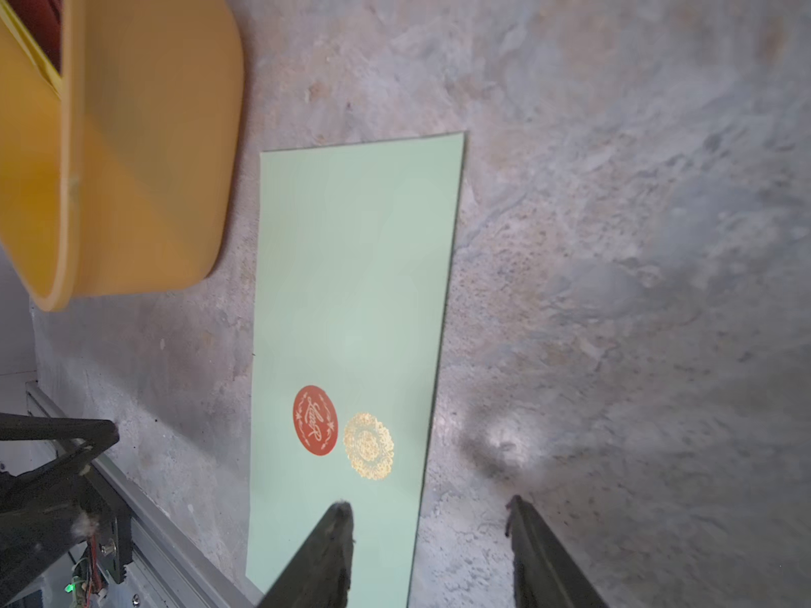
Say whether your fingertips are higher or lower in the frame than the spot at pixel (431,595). higher
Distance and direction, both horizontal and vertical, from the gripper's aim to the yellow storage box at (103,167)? 5.0 inches left and 3.1 inches up
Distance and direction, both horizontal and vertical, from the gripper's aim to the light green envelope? 1.2 inches left and 2.6 inches up
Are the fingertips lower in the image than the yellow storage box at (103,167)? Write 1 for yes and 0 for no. 1
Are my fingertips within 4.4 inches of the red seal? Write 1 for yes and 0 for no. 1
